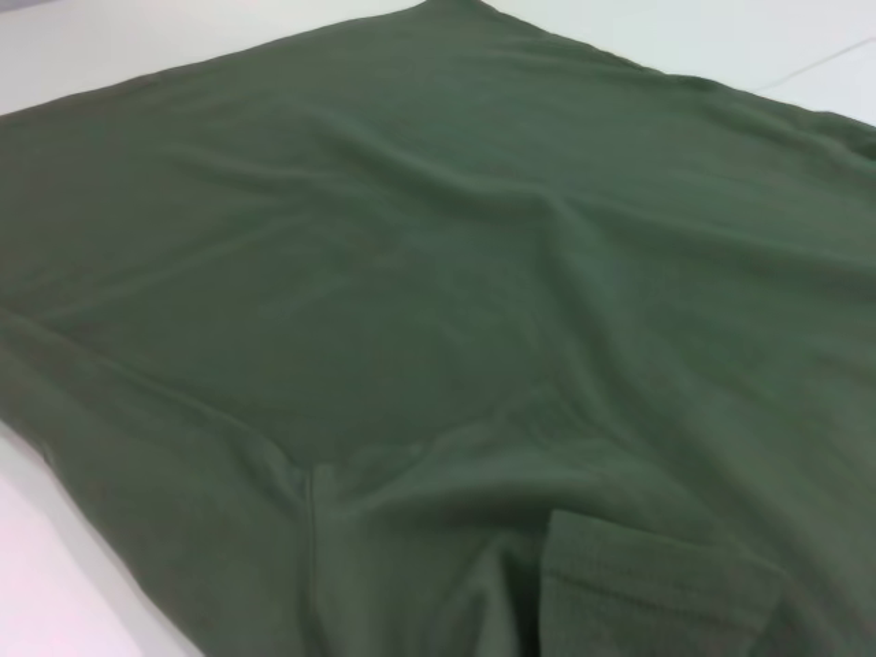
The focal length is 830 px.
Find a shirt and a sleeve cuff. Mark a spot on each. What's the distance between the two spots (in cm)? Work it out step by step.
Shirt: at (412, 274), depth ≈ 39.5 cm
Sleeve cuff: at (643, 587), depth ≈ 25.0 cm
Difference in the image plane ≈ 12.6 cm
Depth difference = 39.5 - 25.0 = 14.5 cm
Straight-line distance = sqrt(difference in the image plane^2 + depth difference^2) = sqrt(12.6^2 + 14.5^2) = 19.2 cm
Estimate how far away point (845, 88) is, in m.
0.55
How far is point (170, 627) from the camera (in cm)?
25.1
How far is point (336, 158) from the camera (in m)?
0.50
